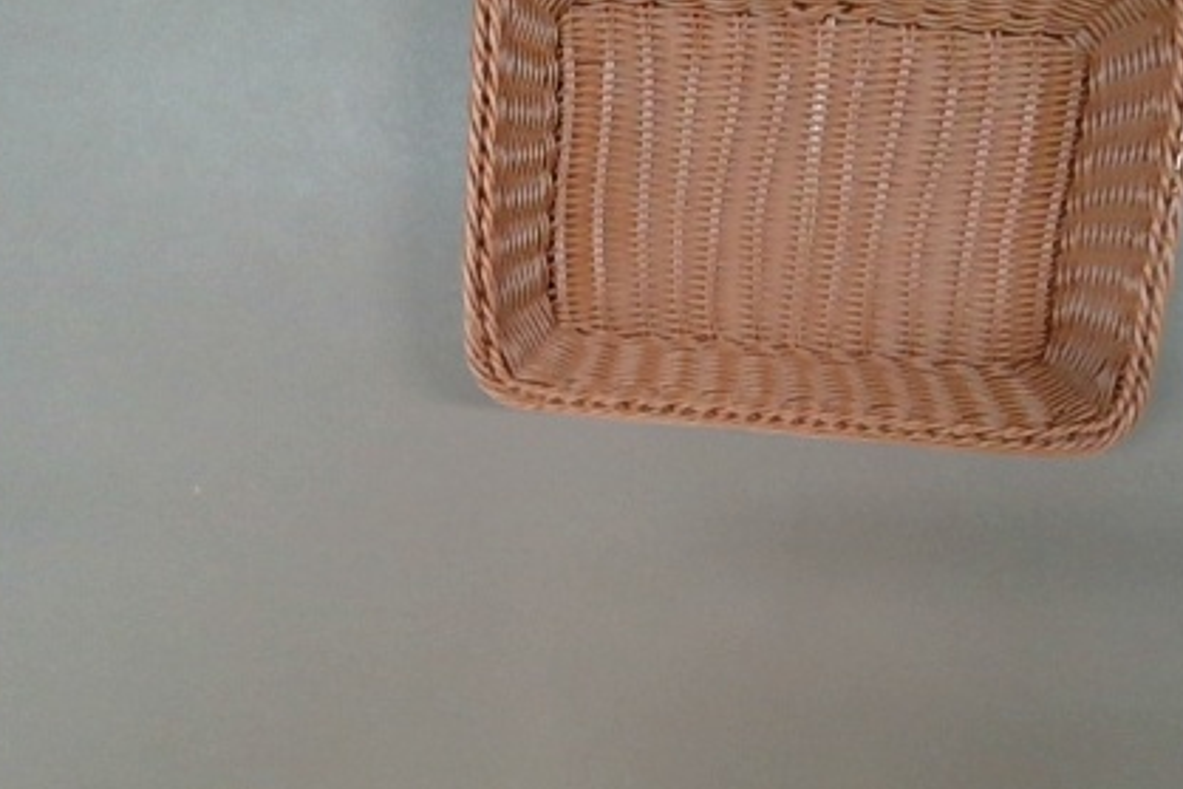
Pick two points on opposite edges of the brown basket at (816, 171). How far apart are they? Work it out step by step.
Actual size ~ 34.4 cm
Edges: (470, 142), (1180, 204)
Size in pixels = sqrt((1180 - 470)**2 + (204 - 142)**2) = 713 px
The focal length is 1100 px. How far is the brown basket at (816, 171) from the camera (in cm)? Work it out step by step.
Depth = focal length * actual size / size in pixels = 1100 * 34.4 / 713 = 53.1 cm
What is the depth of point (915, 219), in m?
0.59
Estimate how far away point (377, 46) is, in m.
0.58
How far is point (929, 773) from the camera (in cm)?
66.2
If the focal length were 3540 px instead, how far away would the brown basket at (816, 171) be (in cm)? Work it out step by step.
Depth = focal length * actual size / size in pixels = 3540 * 34.4 / 713 = 170.8 cm
